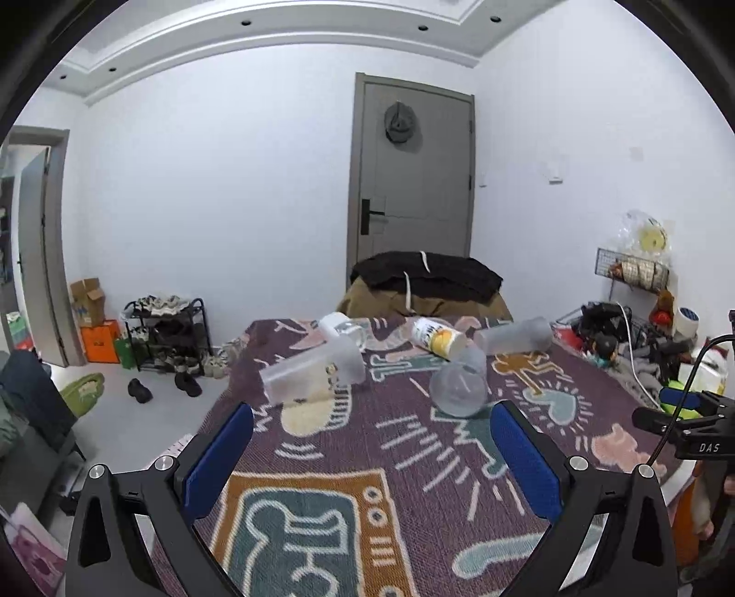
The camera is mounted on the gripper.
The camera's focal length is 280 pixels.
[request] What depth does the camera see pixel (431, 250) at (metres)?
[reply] 1.909 metres
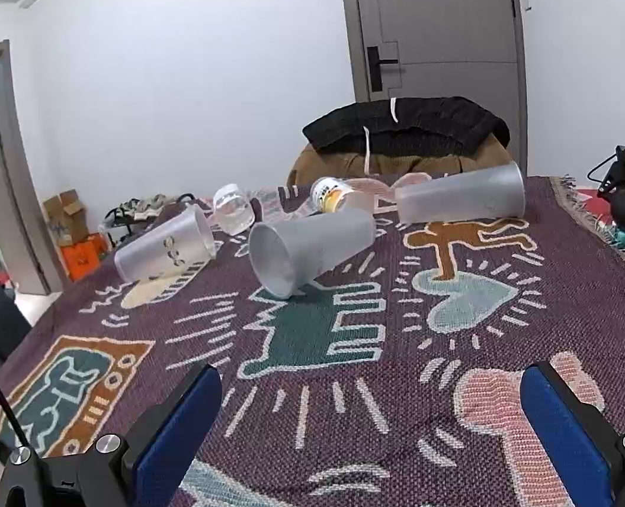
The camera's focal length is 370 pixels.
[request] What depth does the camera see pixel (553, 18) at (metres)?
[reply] 1.016 metres
